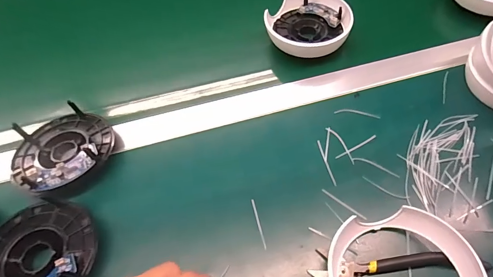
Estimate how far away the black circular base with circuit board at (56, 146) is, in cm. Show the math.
Edges: (11, 176), (115, 133)
Real size ≈ 12.1 cm
Apparent size = √((115 − 11)² + (176 − 133)²) = 113 px
Focal length ≈ 310 px
Distance from the camera = focal length × real size / apparent size = 310 × 12.1 / 113 = 33.2 cm
